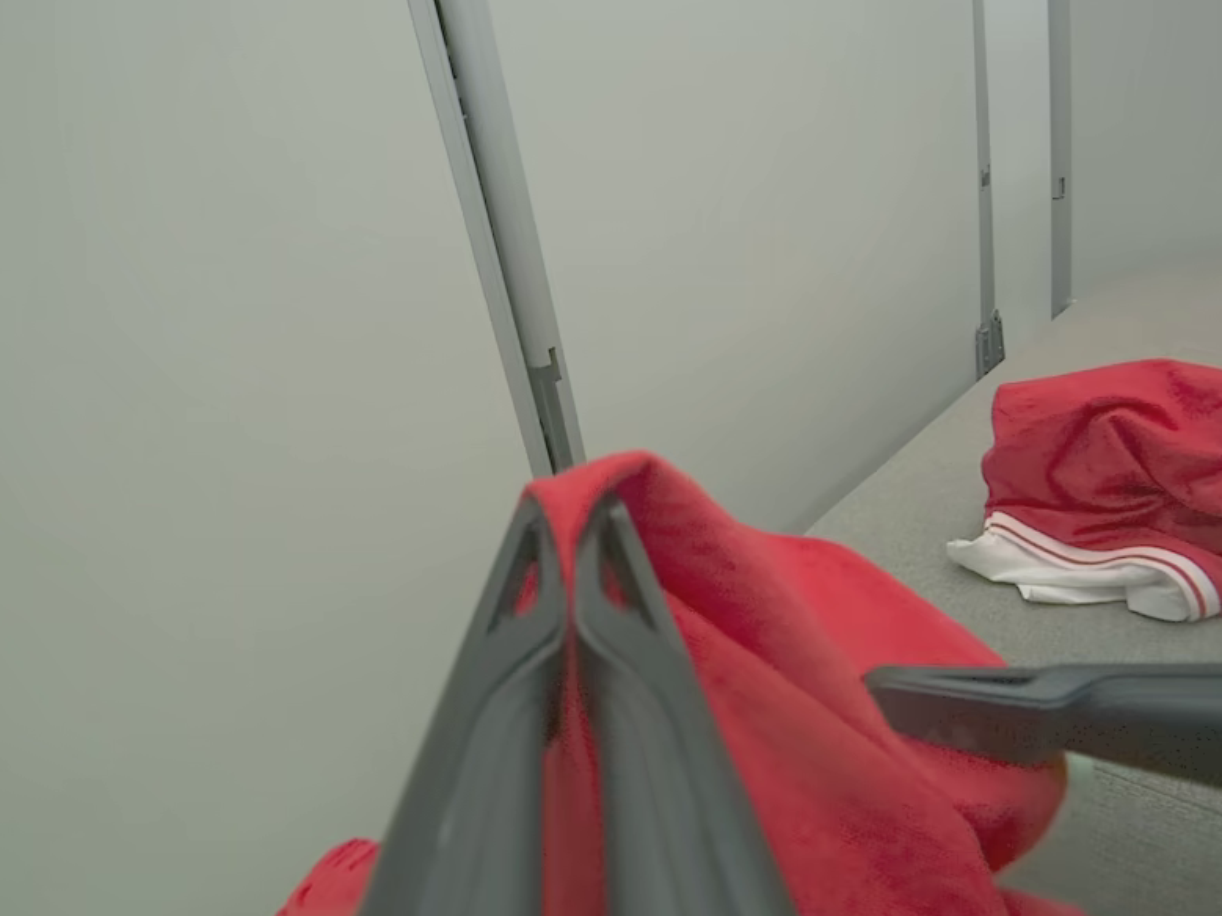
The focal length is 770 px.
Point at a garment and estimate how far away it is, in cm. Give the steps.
Location: (1156, 458)
Opposite edges: (1137, 611), (1172, 361)
Apparent size = √((1172 − 1137)² + (611 − 361)²) = 252 px
Actual size ≈ 15.3 cm
Distance from the camera = focal length × actual size / apparent size = 770 × 15.3 / 252 = 46.8 cm
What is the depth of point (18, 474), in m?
0.460
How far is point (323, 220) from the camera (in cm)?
57.6
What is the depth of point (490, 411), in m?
0.710
